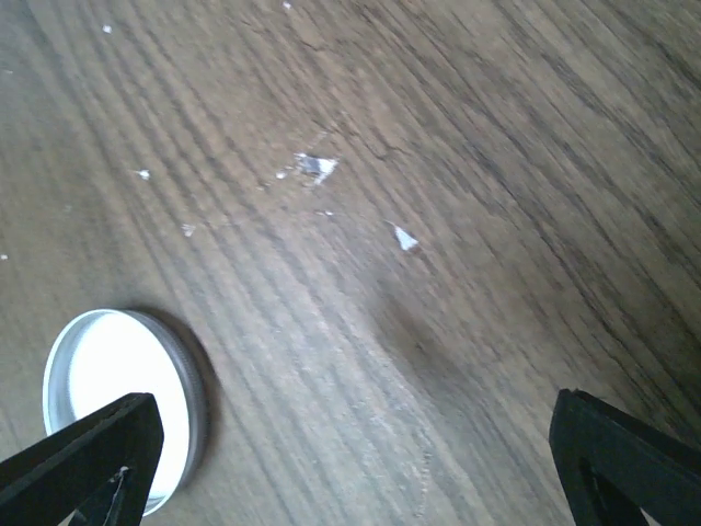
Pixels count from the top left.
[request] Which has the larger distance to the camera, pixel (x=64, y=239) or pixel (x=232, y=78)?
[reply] Pixel (x=64, y=239)
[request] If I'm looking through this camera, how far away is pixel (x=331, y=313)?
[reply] 0.145 m
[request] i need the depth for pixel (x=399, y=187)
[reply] 0.135 m
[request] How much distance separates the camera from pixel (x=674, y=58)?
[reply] 0.105 m
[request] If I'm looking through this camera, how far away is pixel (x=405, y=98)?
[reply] 0.133 m
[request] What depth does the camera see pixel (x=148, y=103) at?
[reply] 0.177 m
